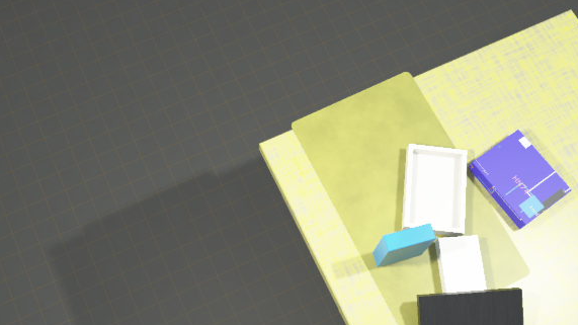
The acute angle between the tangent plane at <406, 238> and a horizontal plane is 0°.
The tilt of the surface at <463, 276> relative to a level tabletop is 0°.
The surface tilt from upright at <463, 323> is 69°.
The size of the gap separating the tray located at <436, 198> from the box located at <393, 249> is 1.4 cm.
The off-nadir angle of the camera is 20°.
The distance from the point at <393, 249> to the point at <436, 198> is 16.9 cm.
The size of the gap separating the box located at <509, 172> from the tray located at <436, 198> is 0.7 cm.
